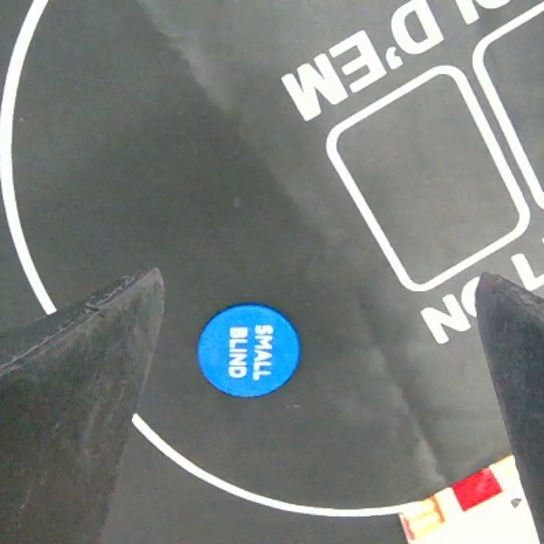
Side to side, the width of the blue SMALL BLIND disc near (249, 350) is about 2 in.
